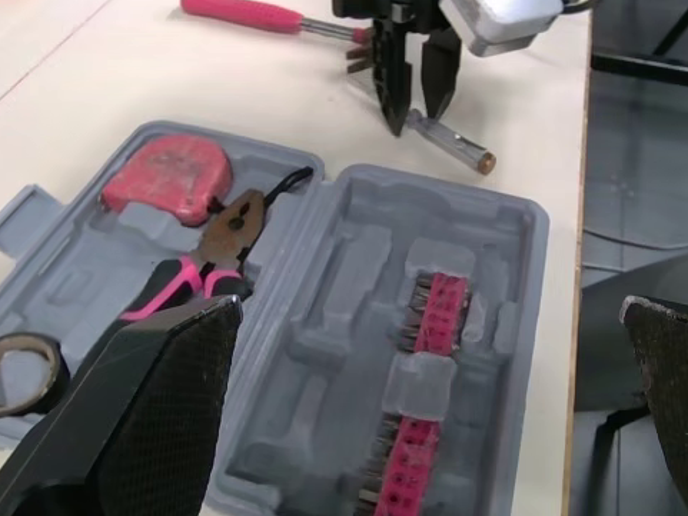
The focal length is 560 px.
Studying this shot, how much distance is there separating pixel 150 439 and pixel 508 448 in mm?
198

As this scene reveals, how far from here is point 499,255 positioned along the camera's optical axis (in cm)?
29.8

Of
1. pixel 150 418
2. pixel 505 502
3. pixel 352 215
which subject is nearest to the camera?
pixel 150 418

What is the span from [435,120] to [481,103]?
4.6 centimetres

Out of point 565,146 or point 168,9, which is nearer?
point 565,146

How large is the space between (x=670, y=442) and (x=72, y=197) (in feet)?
1.098

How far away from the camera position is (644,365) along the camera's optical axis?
93 millimetres

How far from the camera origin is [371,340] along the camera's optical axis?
26.8 centimetres

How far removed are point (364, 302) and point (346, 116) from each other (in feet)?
0.527

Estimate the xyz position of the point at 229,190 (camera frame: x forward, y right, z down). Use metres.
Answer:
(0.332, -0.066, -0.039)

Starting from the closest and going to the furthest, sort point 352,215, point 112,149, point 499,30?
1. point 499,30
2. point 352,215
3. point 112,149

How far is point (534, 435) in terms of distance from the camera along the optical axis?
248 millimetres

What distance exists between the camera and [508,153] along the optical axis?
0.367 metres

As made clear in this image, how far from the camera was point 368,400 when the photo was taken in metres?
0.249

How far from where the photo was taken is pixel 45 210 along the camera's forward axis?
30.2 cm

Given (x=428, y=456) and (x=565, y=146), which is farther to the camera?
(x=565, y=146)

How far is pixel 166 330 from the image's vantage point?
0.247 ft

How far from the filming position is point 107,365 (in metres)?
0.070

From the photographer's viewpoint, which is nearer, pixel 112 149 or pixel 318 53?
pixel 112 149

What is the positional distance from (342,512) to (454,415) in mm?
62

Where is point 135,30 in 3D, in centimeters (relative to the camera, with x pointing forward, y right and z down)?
(45.4, -16.2, -17.7)

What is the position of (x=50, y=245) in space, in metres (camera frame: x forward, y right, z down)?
(0.297, -0.149, -0.007)
